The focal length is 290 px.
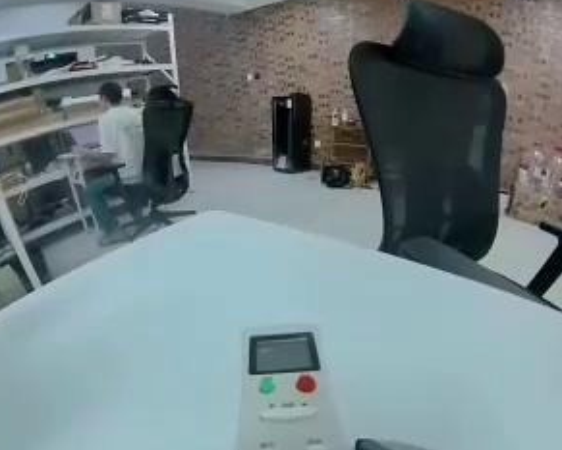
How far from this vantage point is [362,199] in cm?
316.3

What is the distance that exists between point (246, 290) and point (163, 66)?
341.9 cm

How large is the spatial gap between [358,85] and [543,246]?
2.700 m

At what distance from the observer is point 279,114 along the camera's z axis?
4.223 metres

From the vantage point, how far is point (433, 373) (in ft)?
0.430

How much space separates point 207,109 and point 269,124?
1347mm

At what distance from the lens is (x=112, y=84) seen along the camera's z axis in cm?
207.1

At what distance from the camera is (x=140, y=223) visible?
7.510 feet

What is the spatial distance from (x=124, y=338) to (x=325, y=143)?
13.960 feet

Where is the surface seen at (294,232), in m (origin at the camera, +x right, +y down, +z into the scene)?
(0.014, 0.008, 0.310)

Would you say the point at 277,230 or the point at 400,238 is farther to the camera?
the point at 400,238

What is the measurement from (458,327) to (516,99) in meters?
3.835

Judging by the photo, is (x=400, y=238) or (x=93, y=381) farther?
(x=400, y=238)

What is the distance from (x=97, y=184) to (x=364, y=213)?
2277mm

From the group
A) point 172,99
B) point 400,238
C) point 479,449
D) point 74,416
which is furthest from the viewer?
point 172,99

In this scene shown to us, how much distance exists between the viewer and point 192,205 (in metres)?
2.975

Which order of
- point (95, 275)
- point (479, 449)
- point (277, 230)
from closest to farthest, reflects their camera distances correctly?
point (479, 449) → point (95, 275) → point (277, 230)

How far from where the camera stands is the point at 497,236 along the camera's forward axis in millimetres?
2250

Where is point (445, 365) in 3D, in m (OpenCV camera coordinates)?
(0.093, 0.074, 0.135)

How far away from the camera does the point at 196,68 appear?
5.065 meters

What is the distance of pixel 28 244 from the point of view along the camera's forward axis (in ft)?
7.071

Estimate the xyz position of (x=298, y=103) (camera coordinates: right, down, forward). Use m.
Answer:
(0.227, -1.685, 4.070)
